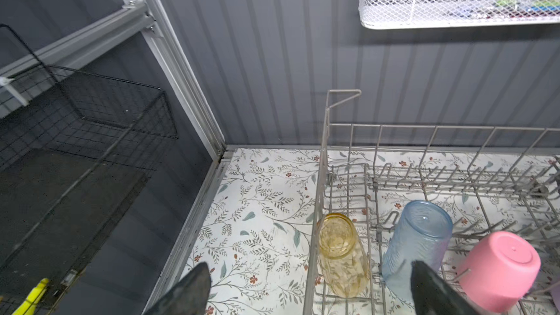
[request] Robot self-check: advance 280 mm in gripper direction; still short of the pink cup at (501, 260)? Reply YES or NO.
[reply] NO
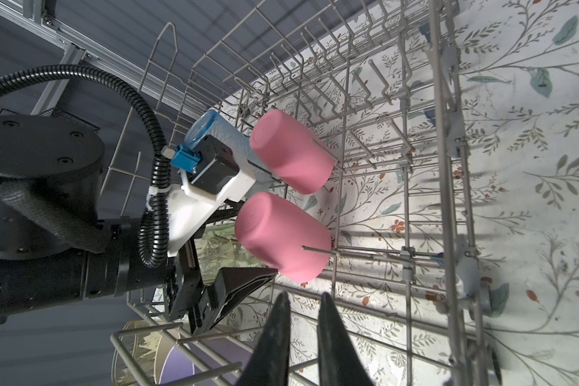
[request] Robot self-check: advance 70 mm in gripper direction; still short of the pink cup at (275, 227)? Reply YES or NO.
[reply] YES
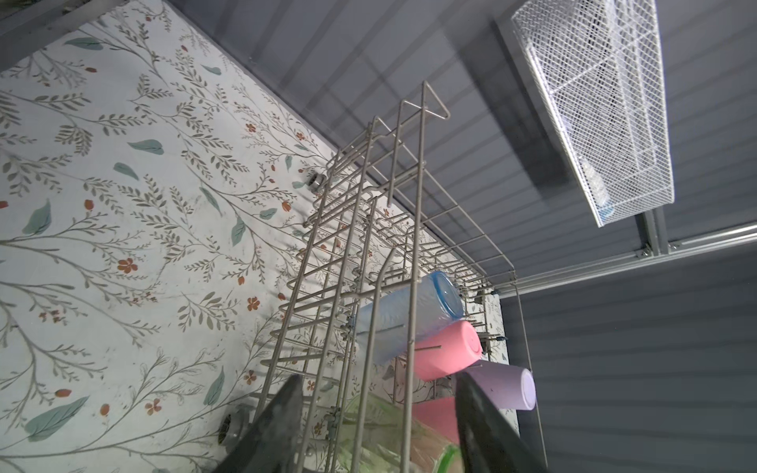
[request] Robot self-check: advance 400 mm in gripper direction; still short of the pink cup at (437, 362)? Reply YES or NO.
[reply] NO
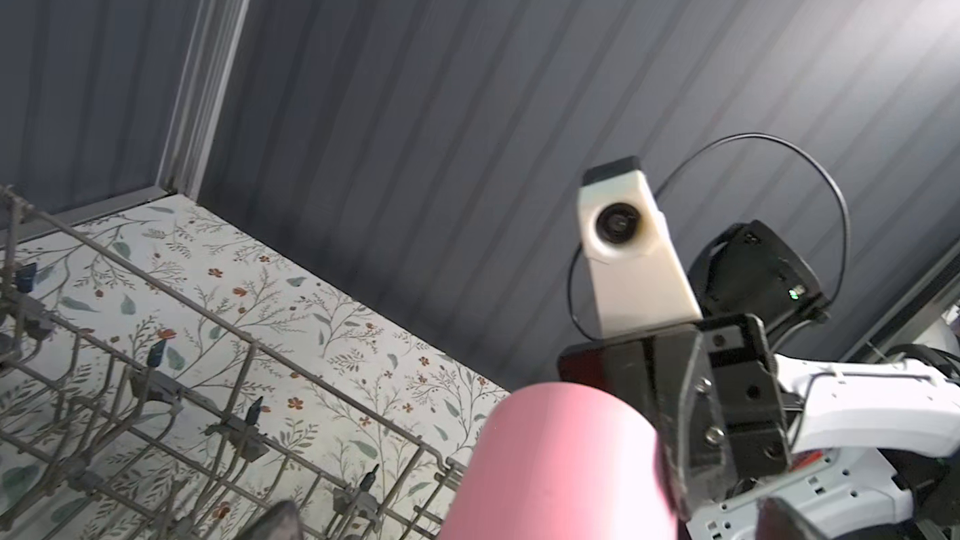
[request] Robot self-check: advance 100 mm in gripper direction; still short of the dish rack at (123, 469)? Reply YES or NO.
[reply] YES
